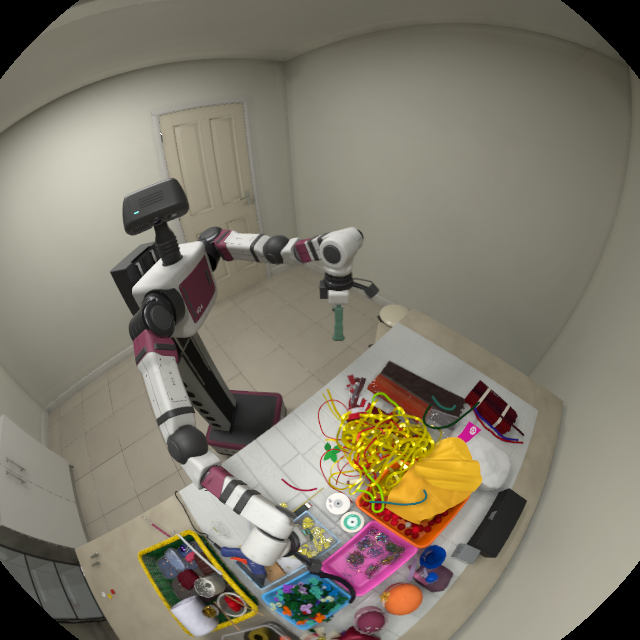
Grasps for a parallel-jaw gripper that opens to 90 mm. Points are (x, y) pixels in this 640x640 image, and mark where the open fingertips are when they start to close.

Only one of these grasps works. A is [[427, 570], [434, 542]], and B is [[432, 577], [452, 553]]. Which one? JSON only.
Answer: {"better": "A", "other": "misses"}

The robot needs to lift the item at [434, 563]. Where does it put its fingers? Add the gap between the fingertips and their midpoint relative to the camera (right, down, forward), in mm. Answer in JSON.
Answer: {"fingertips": [[424, 570], [437, 542]], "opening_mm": 87, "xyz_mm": [276, 585, 342]}

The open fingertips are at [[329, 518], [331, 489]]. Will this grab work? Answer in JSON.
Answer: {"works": true}

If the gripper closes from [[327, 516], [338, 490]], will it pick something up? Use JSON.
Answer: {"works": true}

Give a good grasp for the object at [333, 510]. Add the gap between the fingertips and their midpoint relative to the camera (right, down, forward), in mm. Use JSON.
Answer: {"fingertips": [[334, 516], [340, 492]], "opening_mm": 75, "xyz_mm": [48, 500, 521]}

